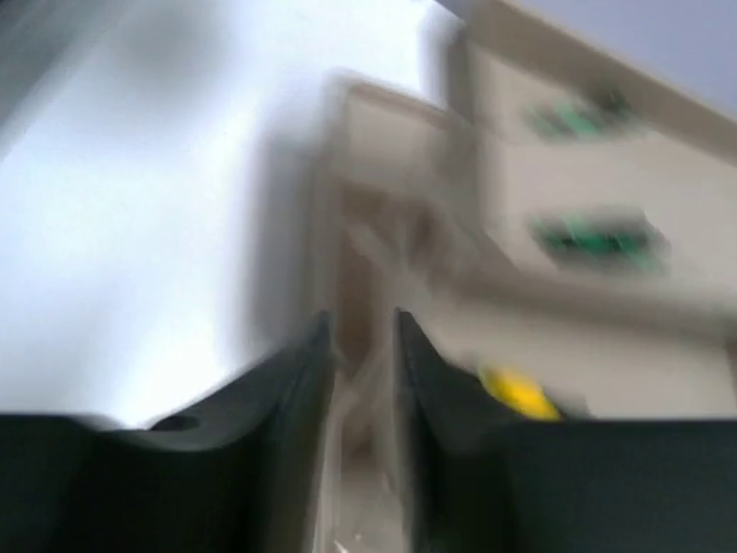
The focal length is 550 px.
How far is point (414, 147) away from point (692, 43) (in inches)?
18.01

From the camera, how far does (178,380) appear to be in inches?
15.19

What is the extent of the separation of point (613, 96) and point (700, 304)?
155 millimetres

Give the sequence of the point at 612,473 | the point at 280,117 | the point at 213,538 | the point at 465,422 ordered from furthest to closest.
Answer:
1. the point at 280,117
2. the point at 465,422
3. the point at 213,538
4. the point at 612,473

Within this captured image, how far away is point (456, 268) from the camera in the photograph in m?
0.286

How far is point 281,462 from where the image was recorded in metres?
0.073

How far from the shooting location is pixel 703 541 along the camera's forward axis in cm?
2.9

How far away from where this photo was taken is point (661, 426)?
0.108ft

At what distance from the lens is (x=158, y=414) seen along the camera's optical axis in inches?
14.71

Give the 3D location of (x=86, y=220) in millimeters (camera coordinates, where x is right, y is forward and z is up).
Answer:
(-196, 388, 39)

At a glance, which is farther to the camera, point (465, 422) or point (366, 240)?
point (366, 240)

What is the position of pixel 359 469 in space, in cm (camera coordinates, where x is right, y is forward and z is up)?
(-0.5, 32.8, -11.4)

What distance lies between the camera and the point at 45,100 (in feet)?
1.306

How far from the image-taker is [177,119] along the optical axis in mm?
443

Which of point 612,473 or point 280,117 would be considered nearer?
point 612,473

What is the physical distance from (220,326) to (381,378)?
0.480 ft

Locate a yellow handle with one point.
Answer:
(516, 392)

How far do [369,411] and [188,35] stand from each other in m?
0.357
